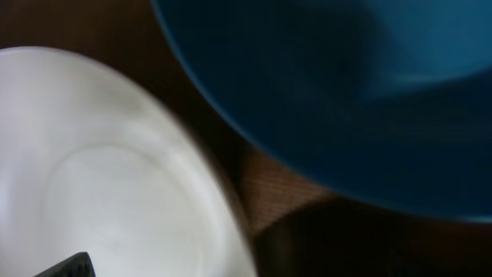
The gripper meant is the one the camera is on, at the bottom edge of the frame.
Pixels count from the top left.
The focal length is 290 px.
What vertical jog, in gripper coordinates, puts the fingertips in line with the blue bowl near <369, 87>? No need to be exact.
5 cm up

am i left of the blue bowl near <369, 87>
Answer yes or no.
yes

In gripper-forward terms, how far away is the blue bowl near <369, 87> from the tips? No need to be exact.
6 cm

